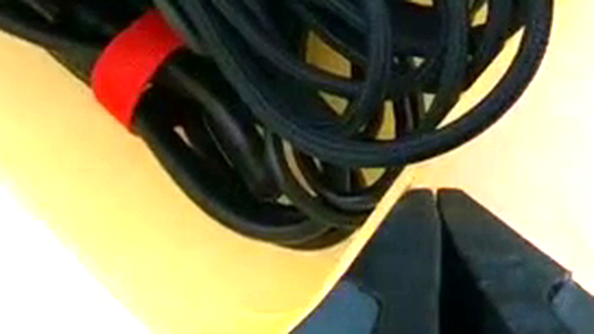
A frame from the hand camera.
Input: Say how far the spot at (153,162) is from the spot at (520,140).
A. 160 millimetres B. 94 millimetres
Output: B. 94 millimetres
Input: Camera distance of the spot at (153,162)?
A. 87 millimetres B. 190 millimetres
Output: B. 190 millimetres
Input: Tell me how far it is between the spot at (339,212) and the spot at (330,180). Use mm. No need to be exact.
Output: 7 millimetres
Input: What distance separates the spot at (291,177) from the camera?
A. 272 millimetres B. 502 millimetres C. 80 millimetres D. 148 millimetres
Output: D. 148 millimetres
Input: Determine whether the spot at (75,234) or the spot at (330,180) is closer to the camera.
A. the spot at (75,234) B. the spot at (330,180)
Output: B. the spot at (330,180)
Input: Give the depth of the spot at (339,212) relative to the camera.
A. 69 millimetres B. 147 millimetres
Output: B. 147 millimetres
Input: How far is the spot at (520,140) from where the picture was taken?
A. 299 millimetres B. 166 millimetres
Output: B. 166 millimetres
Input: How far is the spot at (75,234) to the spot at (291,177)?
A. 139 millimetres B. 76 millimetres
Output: B. 76 millimetres
